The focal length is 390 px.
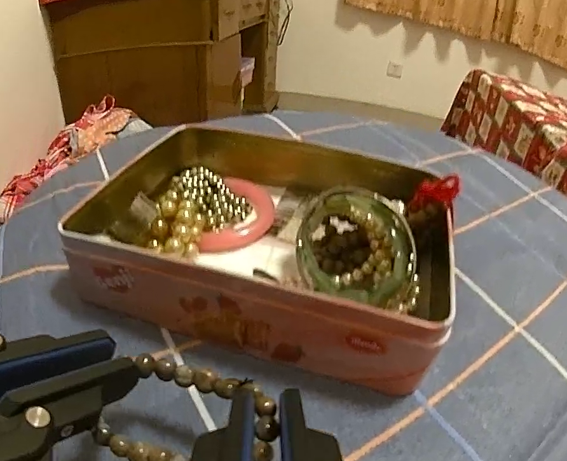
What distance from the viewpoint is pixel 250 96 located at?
201.3 cm

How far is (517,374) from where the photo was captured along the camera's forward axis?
0.179m

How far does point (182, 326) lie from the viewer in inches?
7.35

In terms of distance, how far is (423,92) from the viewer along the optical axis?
2158 millimetres

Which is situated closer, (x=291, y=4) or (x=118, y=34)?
(x=118, y=34)

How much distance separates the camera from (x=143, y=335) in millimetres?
188

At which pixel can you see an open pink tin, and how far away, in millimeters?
[273,320], 164 millimeters

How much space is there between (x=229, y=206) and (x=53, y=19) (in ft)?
4.276

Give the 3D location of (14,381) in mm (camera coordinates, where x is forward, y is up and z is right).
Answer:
(94, -43, -84)

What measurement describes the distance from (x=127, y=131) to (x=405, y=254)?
1.152 meters

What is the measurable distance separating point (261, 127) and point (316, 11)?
197.5cm

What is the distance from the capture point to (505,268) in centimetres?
25.6

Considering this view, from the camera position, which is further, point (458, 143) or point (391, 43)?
point (391, 43)

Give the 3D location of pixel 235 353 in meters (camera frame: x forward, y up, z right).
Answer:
(0.183, -0.060, -0.023)

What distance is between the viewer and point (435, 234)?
22.2 cm

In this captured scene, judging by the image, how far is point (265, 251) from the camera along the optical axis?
0.811 feet

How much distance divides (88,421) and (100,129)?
3.739 ft

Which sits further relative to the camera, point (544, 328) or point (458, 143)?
point (458, 143)

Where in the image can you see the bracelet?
(197,377)
